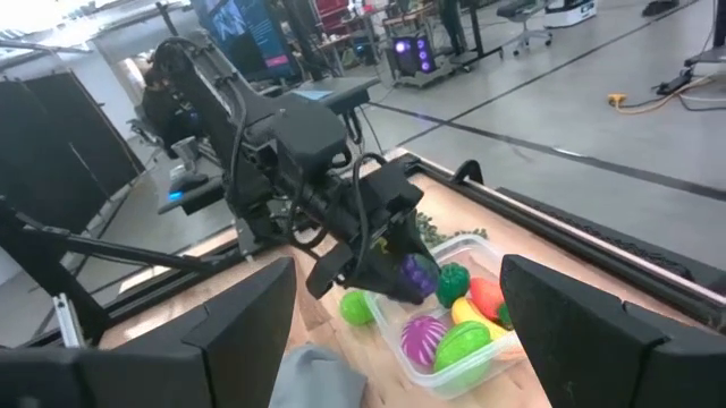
Own-frame vertical TCP shift toward the green ball near x=356, y=313 = down
sideways move to the green ball near x=356, y=313 (centimetres; use signs: + is left) = +2.1
the green ball near x=356, y=313 forward distance from tips along the gripper's axis (centimetres) = 31.3
